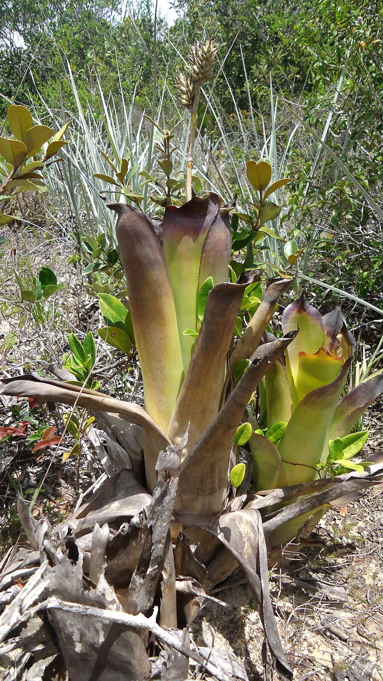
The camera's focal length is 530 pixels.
The image puts the purple-tipped leaf near (208,364) at a depth of 93.8 cm.
From the image, the width of the upright green leaf near (187,259) is estimated at 9.8 cm.
